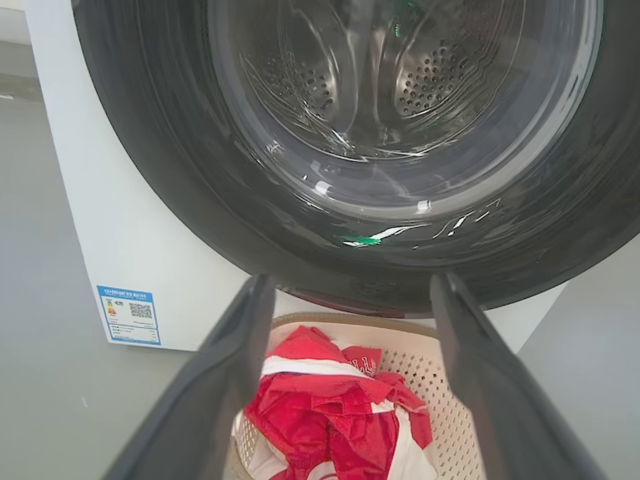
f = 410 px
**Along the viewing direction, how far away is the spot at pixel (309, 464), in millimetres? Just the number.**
476

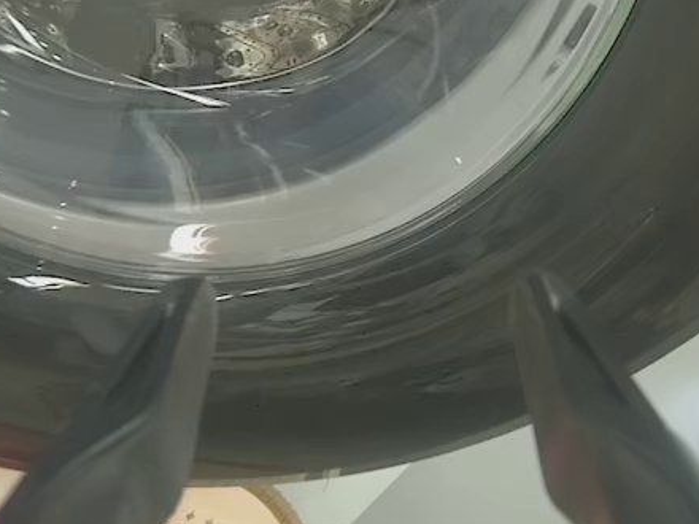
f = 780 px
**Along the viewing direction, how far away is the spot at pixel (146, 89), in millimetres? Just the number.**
331

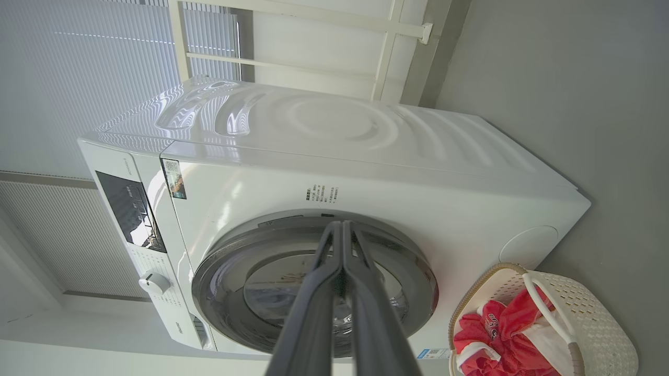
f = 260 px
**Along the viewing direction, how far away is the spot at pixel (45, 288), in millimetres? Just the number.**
1986

